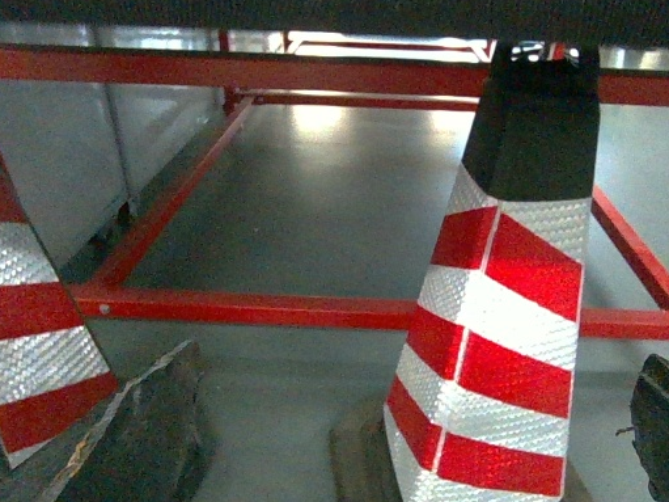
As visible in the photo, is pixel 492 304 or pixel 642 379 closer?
pixel 642 379

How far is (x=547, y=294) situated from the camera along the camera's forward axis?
50.9 cm

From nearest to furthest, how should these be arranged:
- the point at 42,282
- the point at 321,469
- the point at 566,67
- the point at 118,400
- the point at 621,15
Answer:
the point at 118,400
the point at 621,15
the point at 566,67
the point at 42,282
the point at 321,469

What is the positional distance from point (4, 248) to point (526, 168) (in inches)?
19.77

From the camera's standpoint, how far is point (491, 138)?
18.63 inches

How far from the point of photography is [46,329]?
58.5 centimetres

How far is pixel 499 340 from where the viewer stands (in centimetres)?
52.4

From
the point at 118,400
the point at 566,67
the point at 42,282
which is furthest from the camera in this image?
the point at 42,282

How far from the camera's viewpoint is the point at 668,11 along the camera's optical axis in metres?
0.113

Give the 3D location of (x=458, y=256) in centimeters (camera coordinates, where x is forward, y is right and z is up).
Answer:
(52.8, 12.6, -0.5)

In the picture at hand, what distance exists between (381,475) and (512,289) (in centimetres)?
39.6

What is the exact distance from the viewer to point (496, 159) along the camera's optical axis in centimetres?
46.2

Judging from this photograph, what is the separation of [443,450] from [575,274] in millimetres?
243

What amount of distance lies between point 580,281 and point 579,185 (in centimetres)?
10.2

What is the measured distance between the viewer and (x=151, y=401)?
0.086m

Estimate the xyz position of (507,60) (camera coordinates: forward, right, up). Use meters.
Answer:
(0.465, 0.155, 0.171)

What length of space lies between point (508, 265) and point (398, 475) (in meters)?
0.350

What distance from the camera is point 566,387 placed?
56.2 cm

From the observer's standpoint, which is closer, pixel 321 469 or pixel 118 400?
pixel 118 400

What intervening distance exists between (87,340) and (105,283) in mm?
381

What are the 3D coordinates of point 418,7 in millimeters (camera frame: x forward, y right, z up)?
(122, 20, 57)

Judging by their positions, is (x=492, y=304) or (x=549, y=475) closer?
(x=492, y=304)

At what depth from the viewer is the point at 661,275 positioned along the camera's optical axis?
1.008 meters
